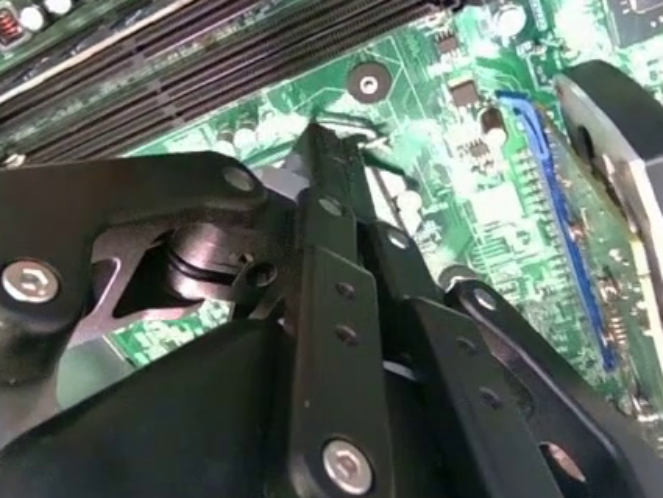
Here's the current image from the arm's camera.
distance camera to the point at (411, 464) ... 79 mm
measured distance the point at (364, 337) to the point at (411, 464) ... 17 mm
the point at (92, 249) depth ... 86 mm
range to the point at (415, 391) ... 92 mm
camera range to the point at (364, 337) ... 86 mm
